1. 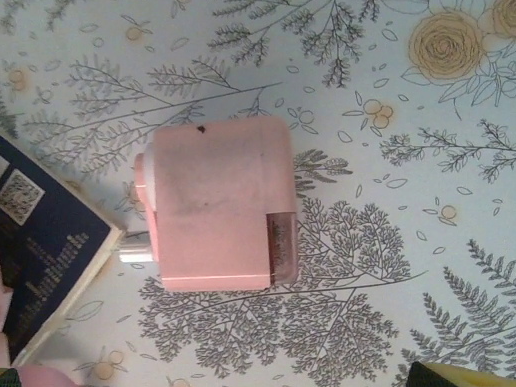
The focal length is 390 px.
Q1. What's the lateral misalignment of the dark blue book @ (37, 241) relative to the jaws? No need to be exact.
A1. 98 mm to the left

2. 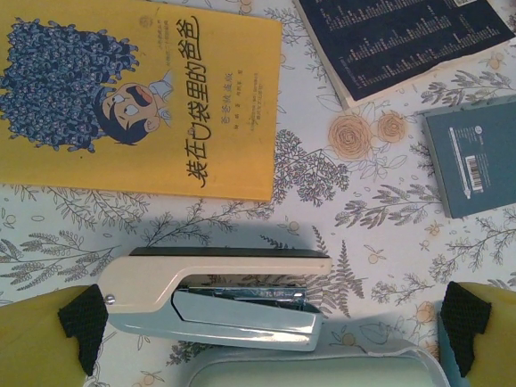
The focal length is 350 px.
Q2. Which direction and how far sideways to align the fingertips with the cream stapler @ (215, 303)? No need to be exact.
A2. 35 mm to the left

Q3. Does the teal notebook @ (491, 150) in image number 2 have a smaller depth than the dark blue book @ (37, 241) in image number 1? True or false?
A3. False

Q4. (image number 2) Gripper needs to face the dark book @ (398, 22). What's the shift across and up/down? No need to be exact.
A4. 115 mm to the right, then 59 mm up

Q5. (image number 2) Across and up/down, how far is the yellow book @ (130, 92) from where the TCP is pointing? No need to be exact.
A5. 101 mm to the left, then 15 mm up

